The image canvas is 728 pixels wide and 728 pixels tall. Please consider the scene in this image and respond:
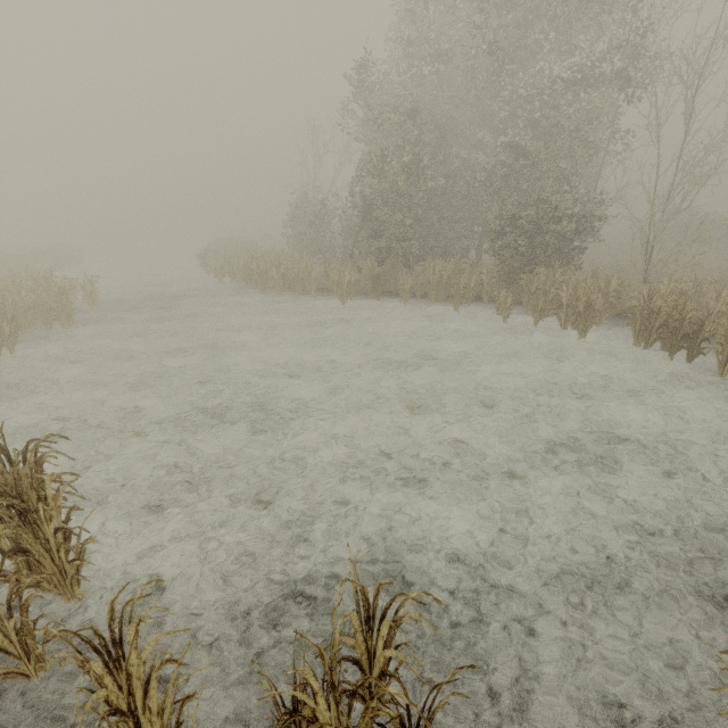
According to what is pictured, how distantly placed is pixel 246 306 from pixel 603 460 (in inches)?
609

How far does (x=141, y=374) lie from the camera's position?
10.4 m

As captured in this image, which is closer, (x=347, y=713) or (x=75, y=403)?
(x=347, y=713)

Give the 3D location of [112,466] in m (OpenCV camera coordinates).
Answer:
(-4.57, 1.87, 6.60)

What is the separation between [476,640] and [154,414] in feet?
25.2

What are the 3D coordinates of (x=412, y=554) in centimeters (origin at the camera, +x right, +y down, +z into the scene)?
(63, 247, 471)

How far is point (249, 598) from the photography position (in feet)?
13.9

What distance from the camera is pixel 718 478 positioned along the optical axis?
19.0 feet

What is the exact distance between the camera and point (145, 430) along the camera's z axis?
25.3 ft

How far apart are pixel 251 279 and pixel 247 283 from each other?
3.59 ft

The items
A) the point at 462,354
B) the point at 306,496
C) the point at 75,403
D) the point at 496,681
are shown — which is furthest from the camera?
the point at 462,354

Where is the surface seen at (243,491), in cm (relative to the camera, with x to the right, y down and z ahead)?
(-194, 207, 589)

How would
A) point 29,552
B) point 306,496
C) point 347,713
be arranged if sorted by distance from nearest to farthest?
point 347,713
point 29,552
point 306,496

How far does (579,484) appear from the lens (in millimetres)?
5801

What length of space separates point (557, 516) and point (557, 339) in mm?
8187

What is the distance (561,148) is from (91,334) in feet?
67.4

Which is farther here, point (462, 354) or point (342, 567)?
point (462, 354)

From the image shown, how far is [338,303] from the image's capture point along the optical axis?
17484 millimetres

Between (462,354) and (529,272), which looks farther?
(529,272)

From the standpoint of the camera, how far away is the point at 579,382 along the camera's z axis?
9.06 metres

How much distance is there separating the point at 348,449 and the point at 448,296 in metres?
12.9

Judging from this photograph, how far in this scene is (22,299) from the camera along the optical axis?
13.6 m
